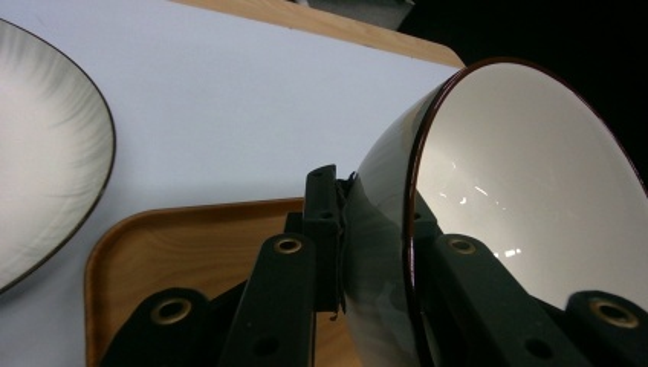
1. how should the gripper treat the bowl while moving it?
keep a steady, gentle grip on its side and set it down softly so it doesn't chip.
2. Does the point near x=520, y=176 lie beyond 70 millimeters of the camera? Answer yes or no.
Yes
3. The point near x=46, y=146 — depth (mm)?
176
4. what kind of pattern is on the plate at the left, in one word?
streaks
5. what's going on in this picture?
a black robotic gripper is holding a bowl by its rim over a table with a tray and a plate on it.
